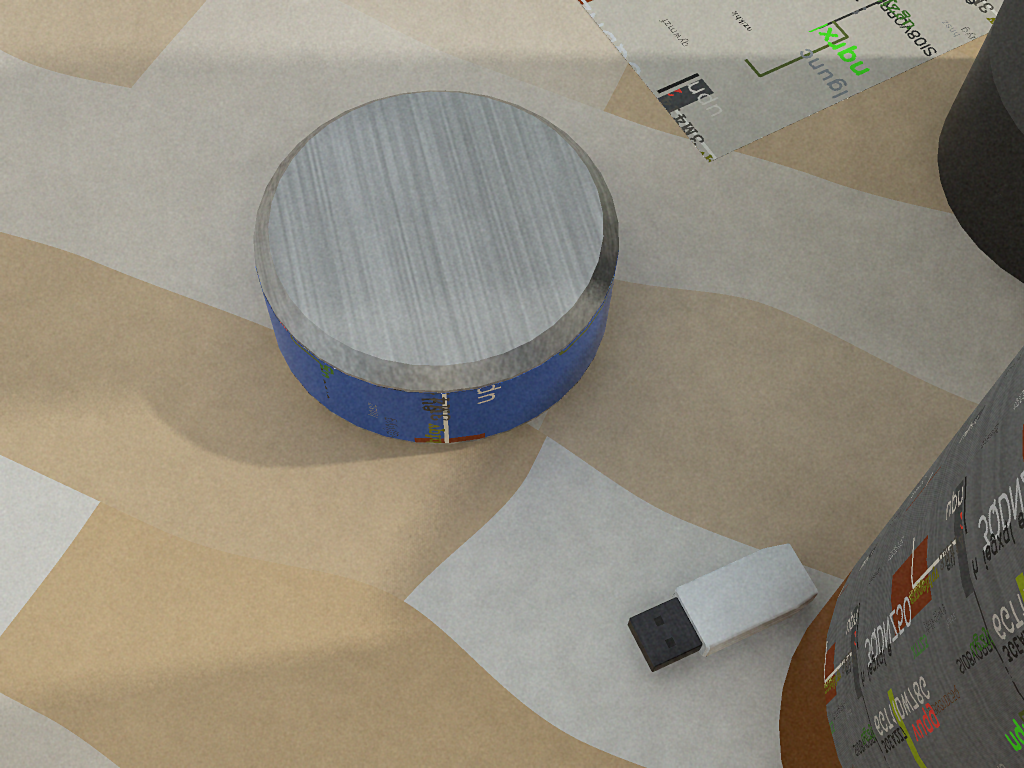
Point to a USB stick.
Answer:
[724, 607]

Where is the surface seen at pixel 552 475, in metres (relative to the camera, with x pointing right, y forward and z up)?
(0.010, 0.293, -0.022)

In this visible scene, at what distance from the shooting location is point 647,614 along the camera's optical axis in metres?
0.270

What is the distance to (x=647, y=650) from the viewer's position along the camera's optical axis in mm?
267

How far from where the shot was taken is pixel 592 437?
0.976 ft

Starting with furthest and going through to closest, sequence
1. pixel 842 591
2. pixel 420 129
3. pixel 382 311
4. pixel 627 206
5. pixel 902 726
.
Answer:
pixel 627 206, pixel 420 129, pixel 382 311, pixel 842 591, pixel 902 726

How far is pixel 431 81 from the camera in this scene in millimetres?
350

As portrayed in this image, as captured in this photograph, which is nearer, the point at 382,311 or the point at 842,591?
the point at 842,591

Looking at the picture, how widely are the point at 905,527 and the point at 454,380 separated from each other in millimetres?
107

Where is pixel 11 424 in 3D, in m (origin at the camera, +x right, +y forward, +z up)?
(-0.120, 0.296, -0.010)

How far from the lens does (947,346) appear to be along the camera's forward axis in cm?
31.2

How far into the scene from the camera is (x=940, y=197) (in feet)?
1.096

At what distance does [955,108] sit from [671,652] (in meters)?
0.169

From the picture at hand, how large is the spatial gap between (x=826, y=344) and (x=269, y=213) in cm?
14.1

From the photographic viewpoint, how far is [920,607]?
179 millimetres

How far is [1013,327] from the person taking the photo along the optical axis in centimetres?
31.5

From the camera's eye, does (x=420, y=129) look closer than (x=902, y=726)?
No

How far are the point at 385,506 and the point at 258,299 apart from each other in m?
0.066
